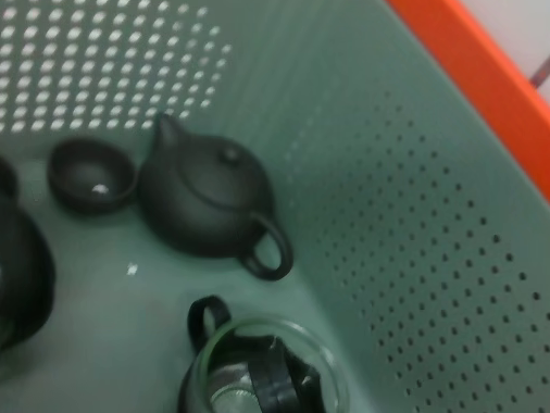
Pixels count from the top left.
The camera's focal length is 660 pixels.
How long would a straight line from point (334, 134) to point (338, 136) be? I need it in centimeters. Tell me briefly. Taking depth into account, point (334, 134) and point (338, 136) are 0.3 cm apart.
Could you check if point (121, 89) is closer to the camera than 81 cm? yes
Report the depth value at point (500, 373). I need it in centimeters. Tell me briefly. Point (500, 373) is at a depth of 29.5 cm.
